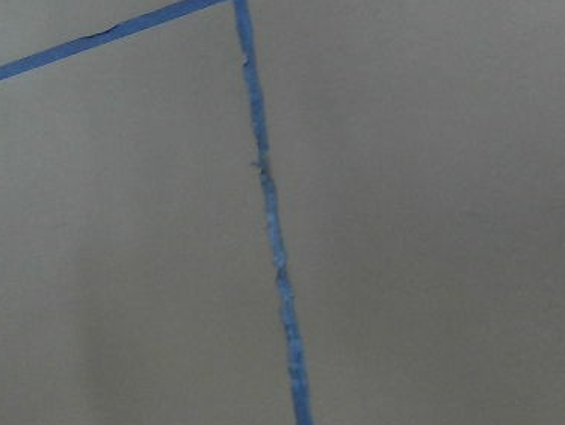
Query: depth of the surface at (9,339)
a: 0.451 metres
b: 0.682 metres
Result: a
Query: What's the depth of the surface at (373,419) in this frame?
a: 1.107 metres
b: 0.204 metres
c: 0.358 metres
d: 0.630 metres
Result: c
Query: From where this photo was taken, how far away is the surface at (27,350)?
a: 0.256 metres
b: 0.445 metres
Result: b
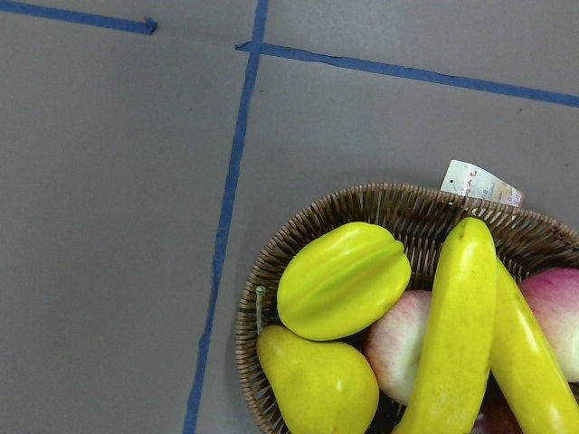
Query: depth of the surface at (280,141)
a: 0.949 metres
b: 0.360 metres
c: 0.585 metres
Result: b
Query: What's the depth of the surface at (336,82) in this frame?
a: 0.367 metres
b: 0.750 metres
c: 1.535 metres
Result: a
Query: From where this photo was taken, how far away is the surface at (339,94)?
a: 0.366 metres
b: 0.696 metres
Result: a
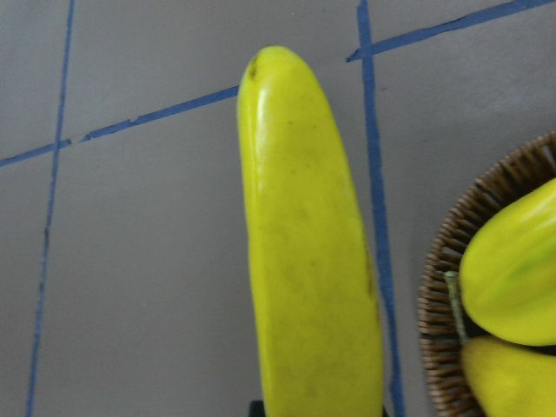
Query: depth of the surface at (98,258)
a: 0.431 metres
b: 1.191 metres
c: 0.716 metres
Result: a
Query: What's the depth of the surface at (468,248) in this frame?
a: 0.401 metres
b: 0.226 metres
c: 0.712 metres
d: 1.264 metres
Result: b
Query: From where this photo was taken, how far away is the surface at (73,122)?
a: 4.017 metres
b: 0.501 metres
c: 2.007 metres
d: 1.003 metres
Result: b
